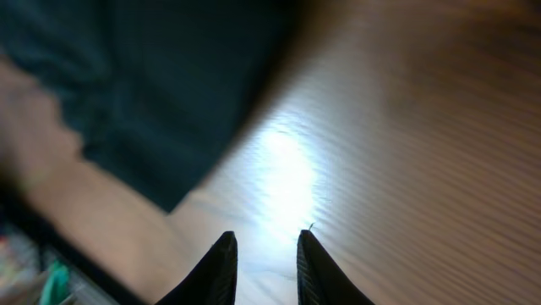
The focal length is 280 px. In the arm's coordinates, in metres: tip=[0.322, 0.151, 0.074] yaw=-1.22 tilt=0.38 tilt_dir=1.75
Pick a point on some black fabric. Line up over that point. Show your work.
Black fabric: pixel (150, 64)
Where the gripper would land: (320, 160)
Gap right in the picture ≈ -0.123 m
Gap up in the picture ≈ 0.055 m
Picture right, in the arm's axes = (cos(yaw), sin(yaw)) = (cos(-1.22), sin(-1.22)) = (0.344, -0.939)
Picture up, in the arm's axes = (-sin(yaw), cos(yaw)) = (0.939, 0.344)
Move = gap right × picture right + gap up × picture up = -0.123 × (0.344, -0.939) + 0.055 × (0.939, 0.344) = (0.009, 0.134) m
Target = tip + move = (0.322, 0.151) + (0.009, 0.134) = (0.331, 0.285) m
Length of the move = √(0.009² + 0.134²) = 0.134 m
Lined up before the move (within 0.02 m)? 0.134 ≥ 0.02, so no
